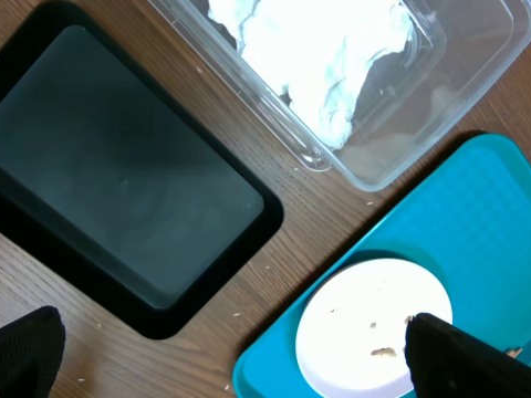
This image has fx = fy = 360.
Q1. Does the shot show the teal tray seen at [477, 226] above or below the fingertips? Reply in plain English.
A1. The teal tray seen at [477, 226] appears above the fingertips in the shot.

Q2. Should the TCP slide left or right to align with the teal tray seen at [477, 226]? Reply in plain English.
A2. The teal tray seen at [477, 226]? right.

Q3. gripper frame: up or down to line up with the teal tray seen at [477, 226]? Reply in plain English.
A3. Go down.

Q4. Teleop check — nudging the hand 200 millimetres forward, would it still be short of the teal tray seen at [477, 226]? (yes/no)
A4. yes

